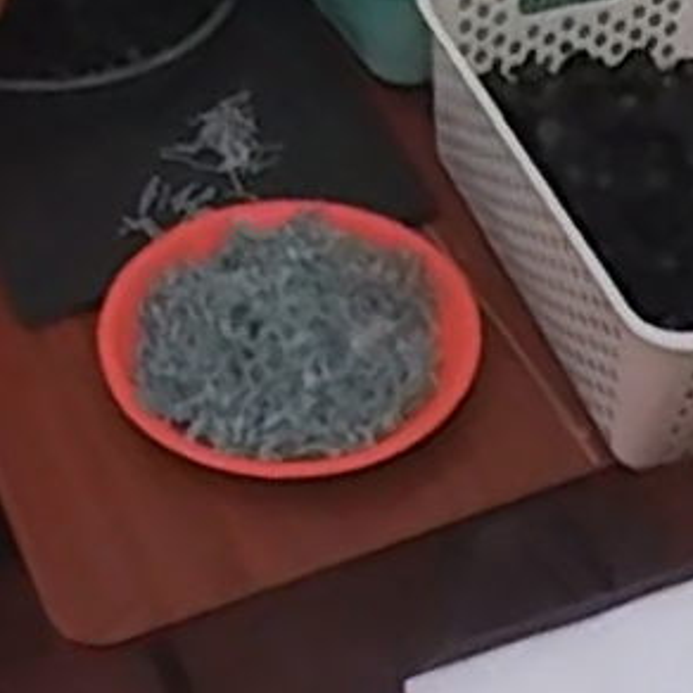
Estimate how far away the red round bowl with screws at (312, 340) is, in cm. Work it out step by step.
Opposite edges: (94, 335), (481, 335)
Real size ≈ 20.1 cm
Size in the image = 481 − 94 = 387 px
Focal length ≈ 1610 px
Distance from the camera = focal length × real size ÷ size in the image = 1610 × 20.1 ÷ 387 = 83.6 cm
